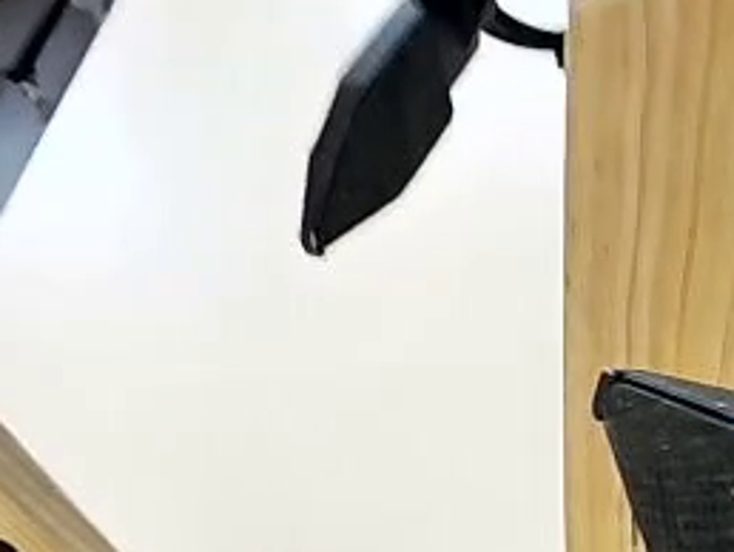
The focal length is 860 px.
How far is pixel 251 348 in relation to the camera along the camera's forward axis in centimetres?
45.4

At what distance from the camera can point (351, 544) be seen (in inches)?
14.07

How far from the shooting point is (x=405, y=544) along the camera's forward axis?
35.1 centimetres

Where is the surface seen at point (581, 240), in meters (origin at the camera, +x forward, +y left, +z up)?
(0.155, -0.035, 0.006)

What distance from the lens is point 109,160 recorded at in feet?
2.07

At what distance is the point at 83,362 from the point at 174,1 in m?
0.42

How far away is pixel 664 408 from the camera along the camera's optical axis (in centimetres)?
9.3

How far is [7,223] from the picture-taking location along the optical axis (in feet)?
2.06

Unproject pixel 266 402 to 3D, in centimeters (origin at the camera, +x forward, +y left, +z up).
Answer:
(42.5, 5.0, -6.3)

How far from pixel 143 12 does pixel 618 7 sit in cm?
73.3

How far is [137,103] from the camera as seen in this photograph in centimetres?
67.7

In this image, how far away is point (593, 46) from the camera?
0.14 meters

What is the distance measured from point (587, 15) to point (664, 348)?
2.40 inches

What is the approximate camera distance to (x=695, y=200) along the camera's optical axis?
0.15 meters

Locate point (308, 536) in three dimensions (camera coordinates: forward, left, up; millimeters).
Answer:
(367, 25, -112)
